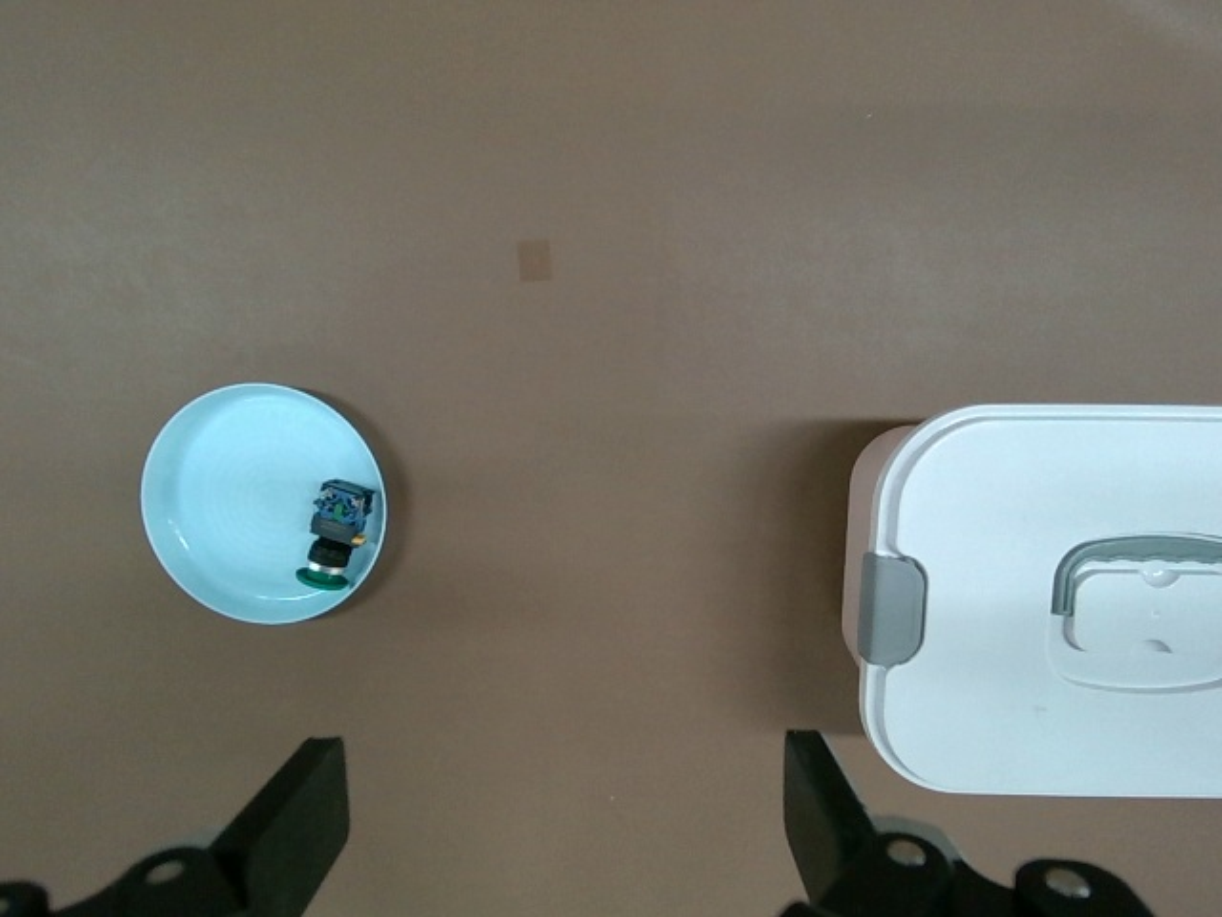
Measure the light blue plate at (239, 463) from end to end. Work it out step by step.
Real span ≈ 18.3 cm
Edges: (142, 504), (384, 504)
Span in pixels = 384 − 142 = 242 px
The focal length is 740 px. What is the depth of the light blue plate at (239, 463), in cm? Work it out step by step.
Distance = focal length × real span / span in pixels = 740 × 18.3 / 242 = 56.0 cm
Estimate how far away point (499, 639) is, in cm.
59.0
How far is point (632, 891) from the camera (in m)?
0.62
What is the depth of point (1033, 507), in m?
0.42
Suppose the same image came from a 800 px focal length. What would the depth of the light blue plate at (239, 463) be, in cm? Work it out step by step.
Distance = focal length × real span / span in pixels = 800 × 18.3 / 242 = 60.5 cm
